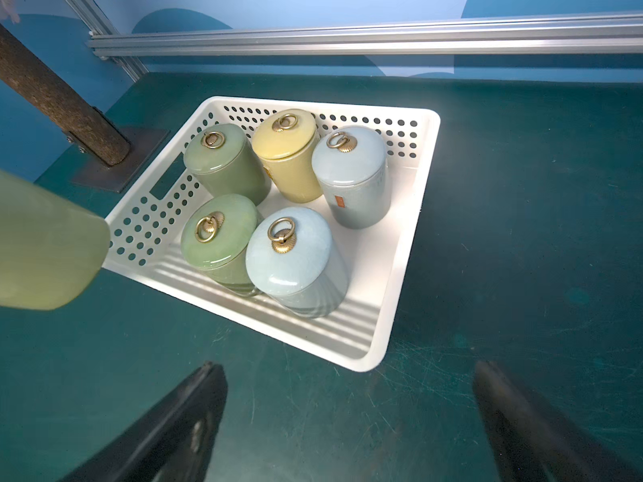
What's the camera's distance to the surface at [419, 397]? Answer: The surface at [419, 397] sits about 0.242 m away.
Give me the depth of the surface at [590, 422]. Answer: I'd say 0.202 m.
What's the spatial distance between the surface at [280, 384] and the surface at [590, 422]? Answer: About 0.265 m apart.
Camera-to-surface at [209, 234] range? Answer: 0.266 m or so.
Please report the distance between the lens and the surface at [280, 384]. Answer: Roughly 0.280 m from the viewpoint.
